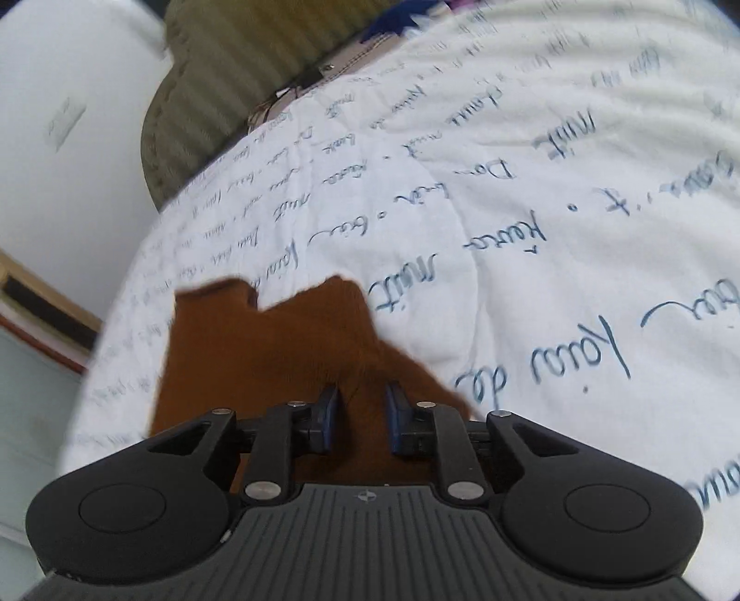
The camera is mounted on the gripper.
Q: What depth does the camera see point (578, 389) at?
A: Point (578, 389) sits about 104 millimetres away.
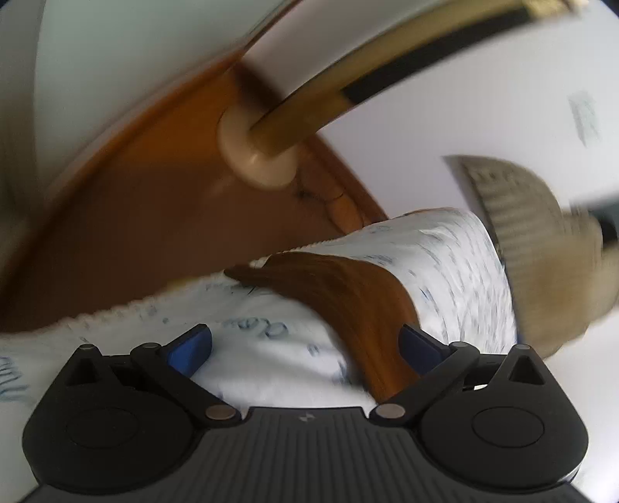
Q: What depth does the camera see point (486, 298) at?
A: Point (486, 298) sits about 441 millimetres away.
